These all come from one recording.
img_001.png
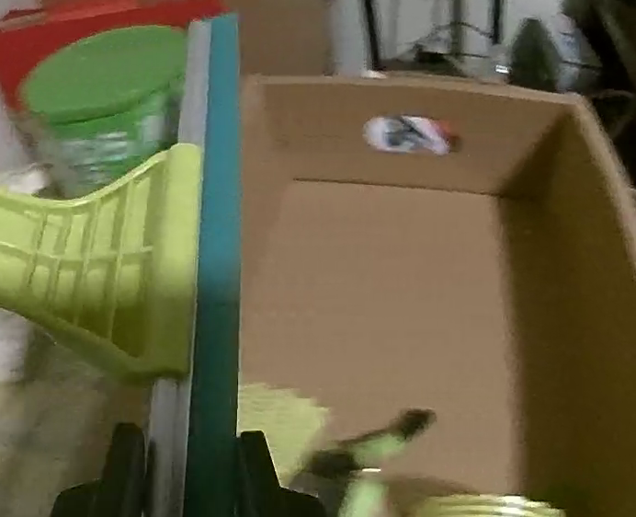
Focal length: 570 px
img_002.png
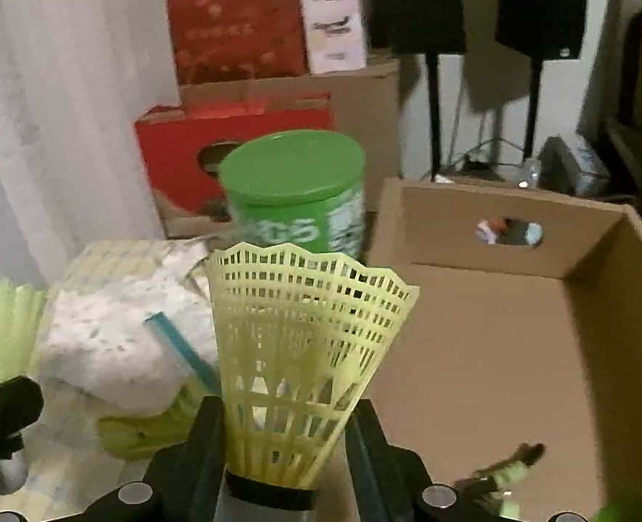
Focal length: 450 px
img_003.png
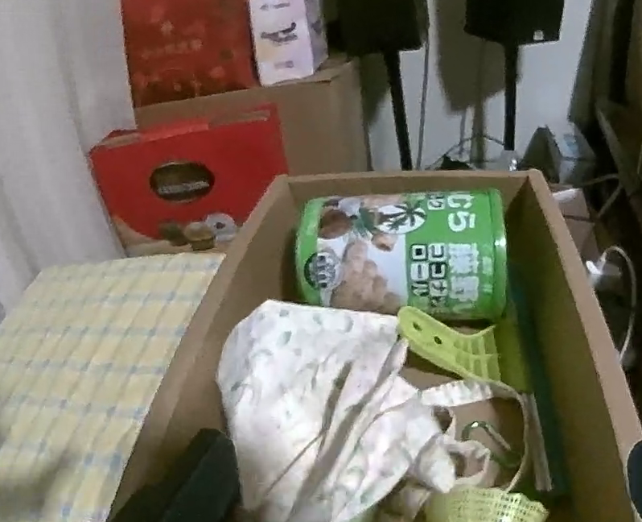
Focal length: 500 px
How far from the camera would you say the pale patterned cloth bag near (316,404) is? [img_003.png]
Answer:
261 millimetres
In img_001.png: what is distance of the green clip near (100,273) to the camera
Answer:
144 millimetres
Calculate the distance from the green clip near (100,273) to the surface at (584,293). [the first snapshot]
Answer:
272 millimetres
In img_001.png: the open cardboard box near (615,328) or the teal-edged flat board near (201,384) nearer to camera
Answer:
the teal-edged flat board
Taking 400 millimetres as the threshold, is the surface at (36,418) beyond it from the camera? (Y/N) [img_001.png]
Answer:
N
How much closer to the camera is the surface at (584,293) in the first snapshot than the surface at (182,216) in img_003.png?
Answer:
506 millimetres
